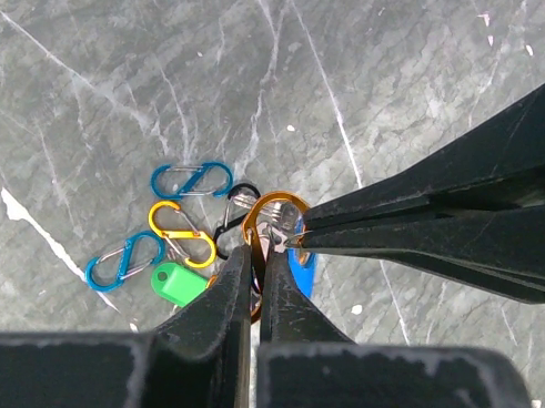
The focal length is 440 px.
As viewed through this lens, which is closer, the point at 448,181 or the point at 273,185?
the point at 448,181

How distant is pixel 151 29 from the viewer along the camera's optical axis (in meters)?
0.277

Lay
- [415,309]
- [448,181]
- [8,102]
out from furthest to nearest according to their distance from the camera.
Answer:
[415,309]
[8,102]
[448,181]

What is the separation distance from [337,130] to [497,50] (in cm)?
13.5

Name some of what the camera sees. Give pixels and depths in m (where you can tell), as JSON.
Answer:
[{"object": "yellow carabiner", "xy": [181, 234], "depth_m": 0.276}, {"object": "blue key", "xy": [303, 271], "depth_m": 0.284}, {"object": "green key", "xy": [178, 284], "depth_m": 0.275}, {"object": "orange carabiner keyring", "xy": [274, 206]}]

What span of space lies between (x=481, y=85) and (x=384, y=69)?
0.074 m

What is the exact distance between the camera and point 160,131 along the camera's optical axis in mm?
278

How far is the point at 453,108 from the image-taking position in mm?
305

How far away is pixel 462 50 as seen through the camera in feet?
1.002

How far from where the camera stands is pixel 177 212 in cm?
27.9

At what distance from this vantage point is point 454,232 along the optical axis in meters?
0.100

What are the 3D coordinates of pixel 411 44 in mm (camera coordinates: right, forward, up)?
(97, 300, 111)

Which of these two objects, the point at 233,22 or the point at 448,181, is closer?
the point at 448,181

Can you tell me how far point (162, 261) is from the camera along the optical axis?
10.96 inches

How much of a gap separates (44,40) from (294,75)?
15.7 centimetres

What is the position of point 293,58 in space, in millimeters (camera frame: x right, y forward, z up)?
(14, 289, 97)

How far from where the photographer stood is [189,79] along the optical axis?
28.0 centimetres

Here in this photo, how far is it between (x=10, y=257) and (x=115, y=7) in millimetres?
169
